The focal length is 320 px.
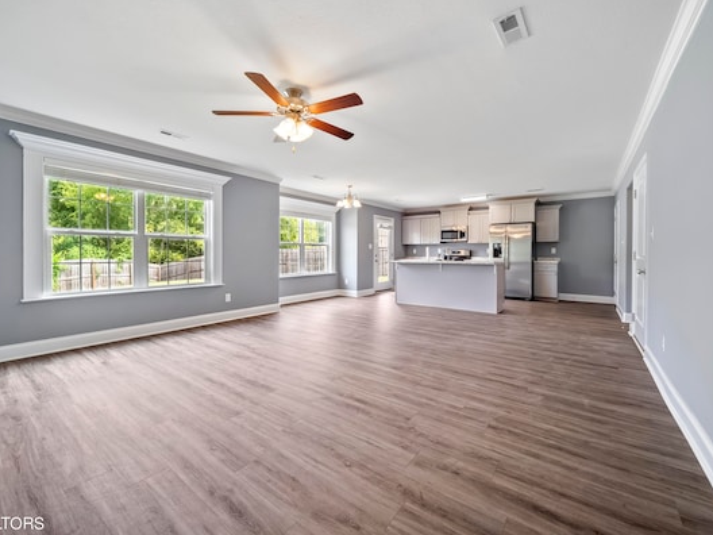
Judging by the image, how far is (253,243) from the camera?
573cm

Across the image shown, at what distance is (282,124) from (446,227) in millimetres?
7411

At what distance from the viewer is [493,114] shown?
322cm

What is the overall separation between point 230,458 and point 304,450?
0.41 metres

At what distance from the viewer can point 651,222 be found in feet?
9.86

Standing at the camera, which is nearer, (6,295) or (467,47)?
(467,47)

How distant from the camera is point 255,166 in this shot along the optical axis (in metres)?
5.30

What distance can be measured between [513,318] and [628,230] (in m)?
2.11

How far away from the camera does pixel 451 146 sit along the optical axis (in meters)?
4.21

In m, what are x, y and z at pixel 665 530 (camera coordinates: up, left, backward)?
(-1.05, -1.24, -1.32)

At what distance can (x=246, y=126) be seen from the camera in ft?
11.6

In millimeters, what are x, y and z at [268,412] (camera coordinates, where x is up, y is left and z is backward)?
(-1027, 631, -2302)

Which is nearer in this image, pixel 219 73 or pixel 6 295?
pixel 219 73

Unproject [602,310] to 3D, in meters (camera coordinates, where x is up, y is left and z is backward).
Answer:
(-0.83, -4.86, -6.40)

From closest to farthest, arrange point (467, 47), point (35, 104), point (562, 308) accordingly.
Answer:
point (467, 47), point (35, 104), point (562, 308)

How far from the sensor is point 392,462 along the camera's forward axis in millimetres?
1750

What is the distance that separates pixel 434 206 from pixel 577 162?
4613mm

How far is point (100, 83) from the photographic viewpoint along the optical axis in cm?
267

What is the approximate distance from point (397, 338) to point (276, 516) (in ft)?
9.87

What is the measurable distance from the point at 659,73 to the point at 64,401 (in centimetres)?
520

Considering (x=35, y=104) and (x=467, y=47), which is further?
(x=35, y=104)

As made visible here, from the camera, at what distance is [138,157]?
166 inches

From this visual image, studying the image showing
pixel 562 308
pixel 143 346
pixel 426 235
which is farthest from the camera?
pixel 426 235
